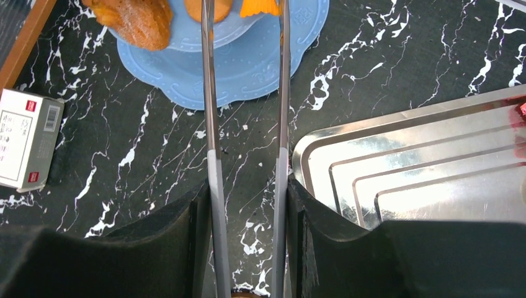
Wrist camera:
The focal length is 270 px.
Quick question: if the gripper goes left, does it move away from the tray at (424, 164)?
Yes.

The white box at (31, 112) is where the tray at (424, 164) has to end up. Which way does it move, left or right?
left

If the gripper were moved 98 millimeters forward, would its fingertips pass beyond the white box at (31, 112)?
No.

Should the white box at (31, 112) go down or up in the frame in order to reach the tray at (424, 164)?
down

